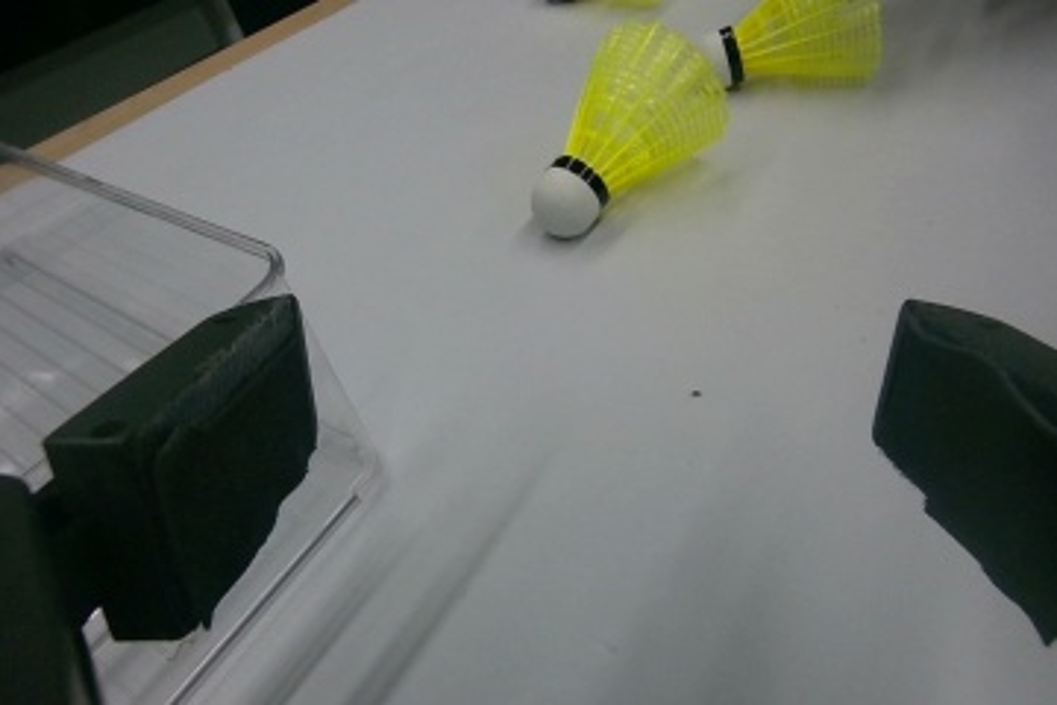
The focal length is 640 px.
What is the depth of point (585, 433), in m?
0.19
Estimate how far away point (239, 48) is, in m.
0.51
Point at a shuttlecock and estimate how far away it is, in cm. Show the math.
Pixel: (650, 110)
Endpoints: (546, 167), (703, 58)
Apparent span = sqrt((703 - 546)^2 + (167 - 58)^2) = 191 px
True span ≈ 7.5 cm
Distance = focal length * true span / apparent span = 640 * 7.5 / 191 = 25.1 cm
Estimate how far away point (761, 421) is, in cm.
18.3
